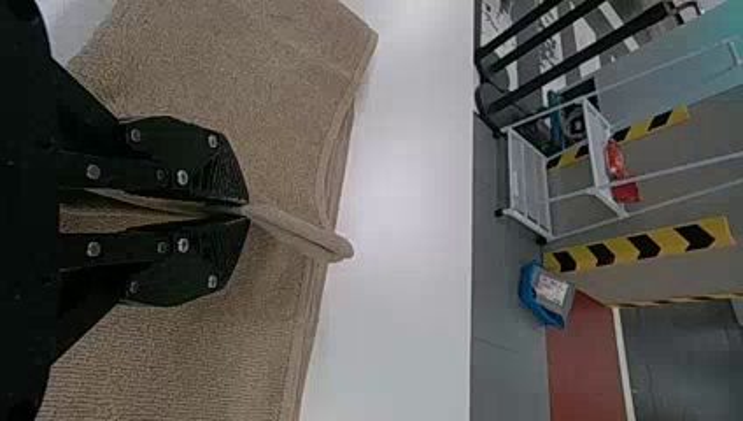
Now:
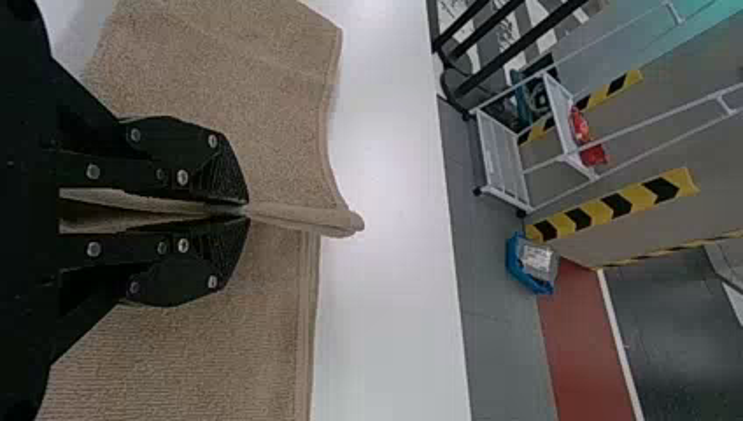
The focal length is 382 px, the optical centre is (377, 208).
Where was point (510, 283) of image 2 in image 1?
[521, 311]
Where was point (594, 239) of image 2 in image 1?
[616, 277]
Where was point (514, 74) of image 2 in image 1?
[552, 96]
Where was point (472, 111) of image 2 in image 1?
[503, 129]
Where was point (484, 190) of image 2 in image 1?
[506, 212]
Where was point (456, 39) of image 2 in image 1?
[497, 53]
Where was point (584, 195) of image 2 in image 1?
[610, 231]
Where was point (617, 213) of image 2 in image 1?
[643, 254]
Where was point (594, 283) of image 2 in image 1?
[609, 321]
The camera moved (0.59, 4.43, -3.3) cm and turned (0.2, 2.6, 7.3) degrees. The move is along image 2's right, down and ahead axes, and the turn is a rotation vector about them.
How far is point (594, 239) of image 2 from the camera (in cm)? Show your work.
Same point in image 1: (616, 277)
Lens distortion: small
Without the rotation = (616, 277) rotated by (-0.2, -2.6, -7.3) degrees = (599, 247)
Parallax in y = 247 - 239 = 8 px, too small to triangulate
Depth by eye ≈ 214.2 cm
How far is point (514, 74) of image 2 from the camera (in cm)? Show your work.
Same point in image 1: (552, 96)
Lens distortion: small
Without the rotation = (552, 96) rotated by (-0.2, -2.6, -7.3) degrees = (516, 80)
Parallax in y = 80 - 74 = 6 px, too small to triangulate
Depth by eye ≈ 263.1 cm
